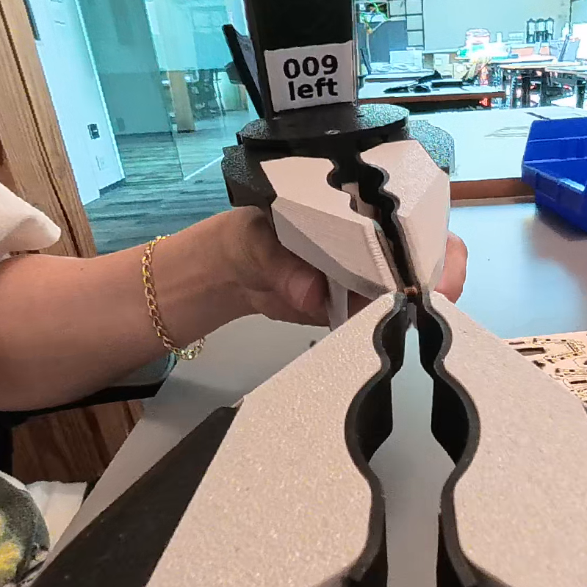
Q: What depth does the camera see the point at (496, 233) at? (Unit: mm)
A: Roughly 644 mm
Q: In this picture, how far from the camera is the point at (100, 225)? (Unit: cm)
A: Roughly 427 cm
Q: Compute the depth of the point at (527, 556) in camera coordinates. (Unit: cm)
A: Roughly 6 cm
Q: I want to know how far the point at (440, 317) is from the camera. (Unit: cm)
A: Roughly 11 cm
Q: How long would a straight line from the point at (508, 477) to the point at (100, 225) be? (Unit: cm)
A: Roughly 439 cm
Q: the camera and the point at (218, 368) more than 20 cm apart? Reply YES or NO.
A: YES
